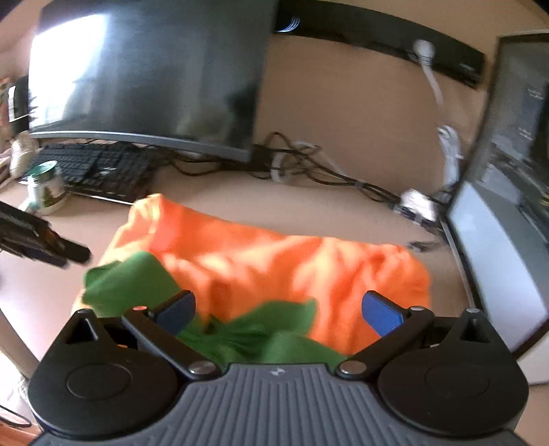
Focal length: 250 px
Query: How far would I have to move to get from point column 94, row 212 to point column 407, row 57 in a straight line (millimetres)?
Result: 632 mm.
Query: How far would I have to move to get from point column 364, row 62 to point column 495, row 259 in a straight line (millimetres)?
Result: 419 mm.
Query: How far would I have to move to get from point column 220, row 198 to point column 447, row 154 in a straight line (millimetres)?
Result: 460 mm.
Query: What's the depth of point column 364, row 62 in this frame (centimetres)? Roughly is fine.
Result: 40 cm.
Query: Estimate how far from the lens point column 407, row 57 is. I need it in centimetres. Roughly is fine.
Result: 37 cm.
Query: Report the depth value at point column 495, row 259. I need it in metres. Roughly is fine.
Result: 0.28 m.
